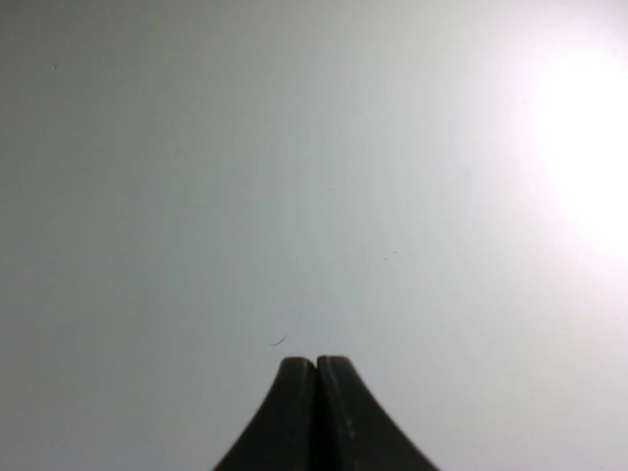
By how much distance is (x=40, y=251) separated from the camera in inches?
13.58

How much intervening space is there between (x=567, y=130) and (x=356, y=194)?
0.171 meters

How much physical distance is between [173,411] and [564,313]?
10.19 inches

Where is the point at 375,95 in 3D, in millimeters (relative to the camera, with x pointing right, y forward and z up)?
(44, 423, 99)

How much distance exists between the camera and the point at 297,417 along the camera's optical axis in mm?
89

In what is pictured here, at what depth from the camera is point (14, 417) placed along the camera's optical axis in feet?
1.031

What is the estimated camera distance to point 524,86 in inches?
17.65

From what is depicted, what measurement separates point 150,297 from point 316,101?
0.176 m

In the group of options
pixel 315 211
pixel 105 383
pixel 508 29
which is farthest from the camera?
pixel 508 29

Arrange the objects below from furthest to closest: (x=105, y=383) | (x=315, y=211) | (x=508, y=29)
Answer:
(x=508, y=29) → (x=315, y=211) → (x=105, y=383)

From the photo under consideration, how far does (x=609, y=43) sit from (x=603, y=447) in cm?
30.4

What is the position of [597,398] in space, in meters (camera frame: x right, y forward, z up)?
(0.181, 0.385, -0.105)

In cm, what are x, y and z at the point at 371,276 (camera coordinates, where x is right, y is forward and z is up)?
(3.7, 38.1, -2.6)

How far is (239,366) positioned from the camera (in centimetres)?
34.5

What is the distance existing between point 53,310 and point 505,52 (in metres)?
0.365

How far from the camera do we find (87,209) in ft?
1.175

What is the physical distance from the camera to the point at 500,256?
40.3 centimetres

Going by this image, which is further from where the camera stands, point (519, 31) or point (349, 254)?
point (519, 31)

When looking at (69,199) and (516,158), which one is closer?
(69,199)

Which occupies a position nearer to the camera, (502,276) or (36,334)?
(36,334)

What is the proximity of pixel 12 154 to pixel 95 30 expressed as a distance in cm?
10.4

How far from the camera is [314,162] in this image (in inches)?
15.65

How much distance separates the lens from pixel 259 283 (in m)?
0.364
